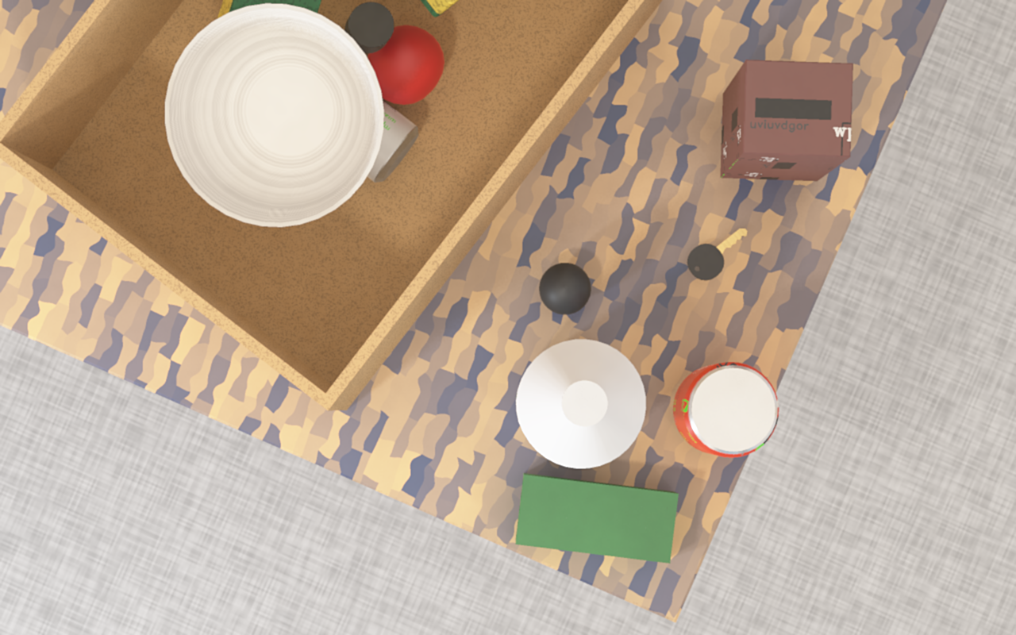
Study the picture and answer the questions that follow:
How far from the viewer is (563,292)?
6.761 ft

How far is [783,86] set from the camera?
189.9 centimetres

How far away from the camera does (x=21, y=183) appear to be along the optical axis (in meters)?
2.103

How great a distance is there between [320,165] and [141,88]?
0.215 meters

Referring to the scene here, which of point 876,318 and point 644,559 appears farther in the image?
point 876,318

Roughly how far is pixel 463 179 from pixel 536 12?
14.0 cm

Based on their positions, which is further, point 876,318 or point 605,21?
point 876,318

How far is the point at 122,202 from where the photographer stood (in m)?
2.100

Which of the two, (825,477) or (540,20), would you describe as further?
(825,477)

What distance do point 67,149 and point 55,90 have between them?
0.583ft

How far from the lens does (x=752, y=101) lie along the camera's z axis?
1.899 metres

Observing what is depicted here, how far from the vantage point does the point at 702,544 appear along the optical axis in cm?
209.4

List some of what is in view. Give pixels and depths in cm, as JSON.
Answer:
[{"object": "bottle", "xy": [581, 403], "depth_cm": 178.7}, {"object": "cylinder", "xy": [370, 26], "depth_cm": 202.0}]

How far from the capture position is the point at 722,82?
6.908ft

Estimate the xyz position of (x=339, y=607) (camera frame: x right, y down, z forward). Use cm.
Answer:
(-16.9, 29.2, 275.3)

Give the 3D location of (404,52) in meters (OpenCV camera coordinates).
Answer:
(-0.077, -0.197, 2.043)

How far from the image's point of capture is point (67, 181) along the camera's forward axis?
6.891 feet

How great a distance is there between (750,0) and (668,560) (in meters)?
0.435
